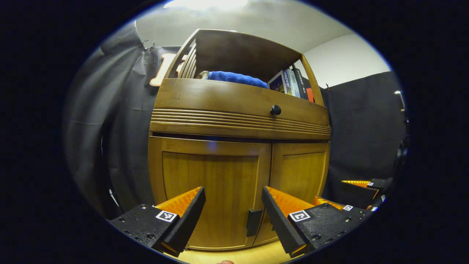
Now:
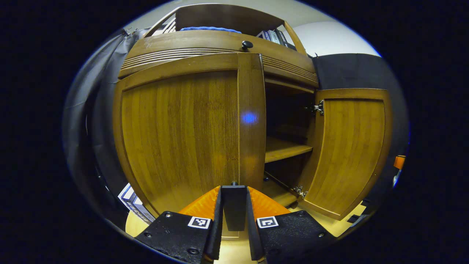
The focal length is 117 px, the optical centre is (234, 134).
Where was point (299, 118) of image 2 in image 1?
hidden
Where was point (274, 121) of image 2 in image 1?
hidden
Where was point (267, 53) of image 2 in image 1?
[291, 115]
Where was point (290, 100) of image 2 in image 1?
hidden
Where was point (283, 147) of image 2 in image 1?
hidden
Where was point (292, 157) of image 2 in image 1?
hidden
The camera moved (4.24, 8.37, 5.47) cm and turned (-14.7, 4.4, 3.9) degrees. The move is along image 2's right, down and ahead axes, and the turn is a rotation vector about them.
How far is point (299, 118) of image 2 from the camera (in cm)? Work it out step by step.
In image 1: hidden, so can't triangulate
Depth by eye: about 37.9 cm
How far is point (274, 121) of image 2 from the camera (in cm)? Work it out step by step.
In image 1: hidden, so can't triangulate
Depth by eye: about 51.6 cm
